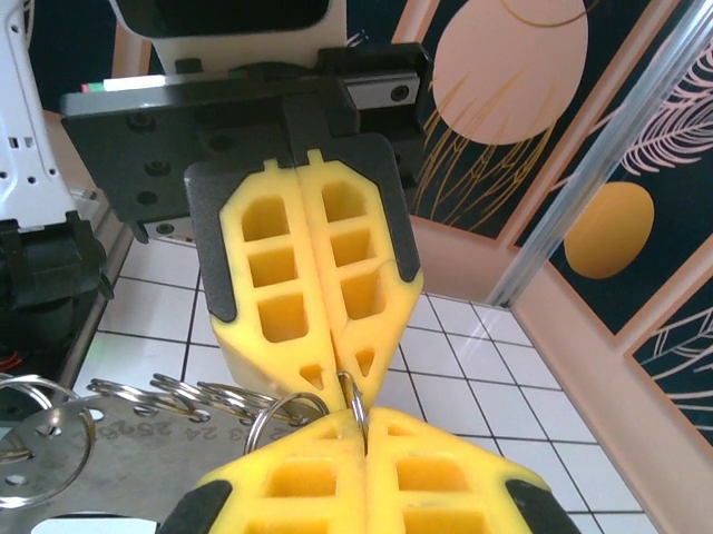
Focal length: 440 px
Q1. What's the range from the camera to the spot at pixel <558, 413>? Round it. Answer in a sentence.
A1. As far as I can tell, the spot at pixel <558, 413> is 68 cm from the camera.

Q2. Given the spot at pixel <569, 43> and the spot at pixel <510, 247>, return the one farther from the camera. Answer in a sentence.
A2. Between the spot at pixel <510, 247> and the spot at pixel <569, 43>, the one that lies farther from the camera is the spot at pixel <510, 247>.

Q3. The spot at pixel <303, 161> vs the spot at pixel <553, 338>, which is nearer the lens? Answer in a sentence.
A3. Depth-wise, of the spot at pixel <303, 161> and the spot at pixel <553, 338>, the nearer is the spot at pixel <303, 161>.

